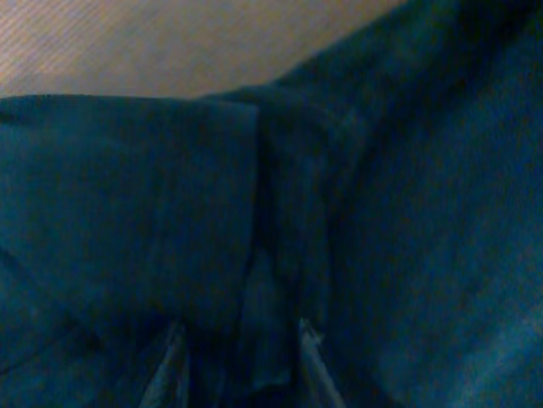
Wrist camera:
- distance camera the surface at (x=455, y=187)
(in metres) Digits only.
= 0.120
- From this vantage point, how far off is the surface at (x=139, y=129)? (in metres) Digits only.
= 0.102
- Could you estimate how far the surface at (x=396, y=98) is from the camera? (in metres) Digits only.
= 0.122
- Is the surface at (x=321, y=47) at a shallower depth than the surface at (x=244, y=281)?
= no
- Guess how far the surface at (x=248, y=151) is from the lens. (in metres) Digits only.
= 0.107
